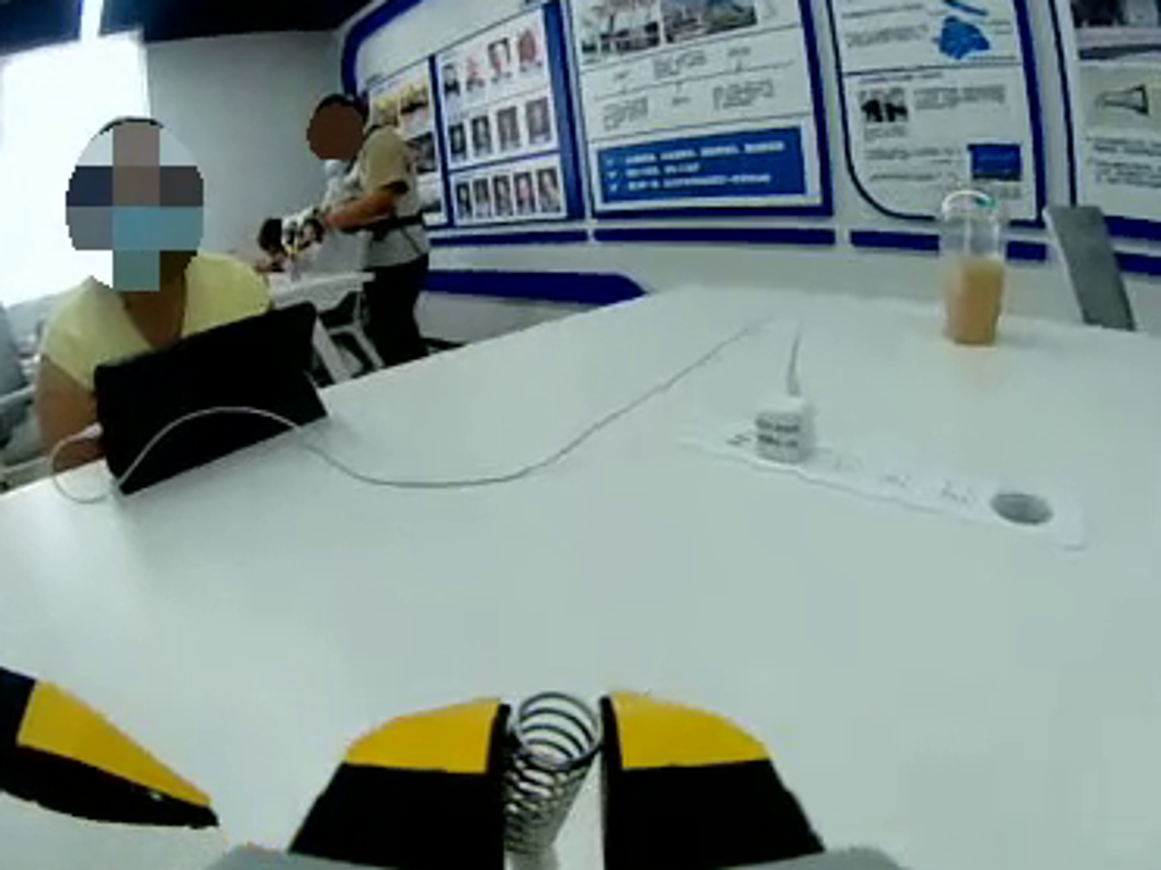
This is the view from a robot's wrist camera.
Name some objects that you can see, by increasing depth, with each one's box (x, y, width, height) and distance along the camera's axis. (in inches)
1. white power adapter: [754, 325, 63, 138]; 16.4 in
2. office chair: [1045, 207, 91, 125]; 32.1 in
3. office chair: [319, 294, 60, 82]; 88.2 in

